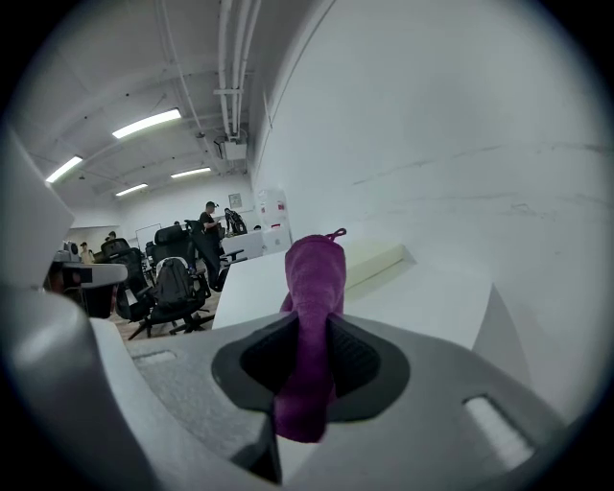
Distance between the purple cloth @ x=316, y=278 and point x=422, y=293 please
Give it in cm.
Approx. 31.7 cm.
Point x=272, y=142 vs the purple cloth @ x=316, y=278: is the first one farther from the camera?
Yes.
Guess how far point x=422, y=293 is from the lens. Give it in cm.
Approx. 27.2 cm.
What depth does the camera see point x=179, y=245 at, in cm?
Approx. 127.2 cm.
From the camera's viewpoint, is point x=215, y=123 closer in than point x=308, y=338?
No.
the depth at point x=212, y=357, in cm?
Approx. 4.1 cm.
